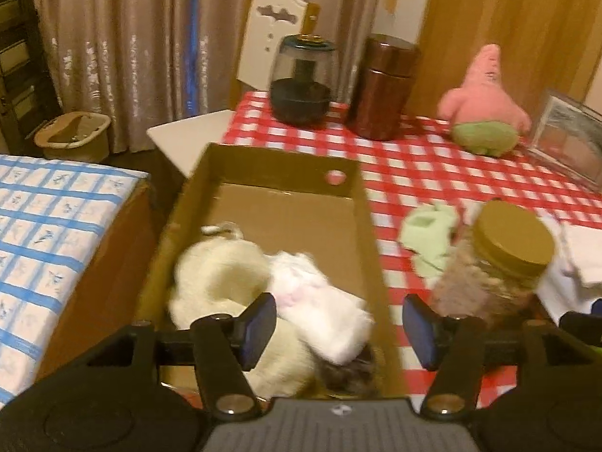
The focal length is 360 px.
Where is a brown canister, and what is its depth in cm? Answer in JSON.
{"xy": [386, 85], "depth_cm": 64.5}
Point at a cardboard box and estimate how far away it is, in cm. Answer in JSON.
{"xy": [364, 218], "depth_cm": 43.8}
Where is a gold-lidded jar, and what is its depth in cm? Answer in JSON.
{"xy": [500, 260], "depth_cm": 30.1}
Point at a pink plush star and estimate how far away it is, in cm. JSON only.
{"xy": [485, 104], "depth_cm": 67.6}
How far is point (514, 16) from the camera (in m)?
0.678
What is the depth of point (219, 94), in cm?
165.3
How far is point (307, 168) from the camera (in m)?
0.504
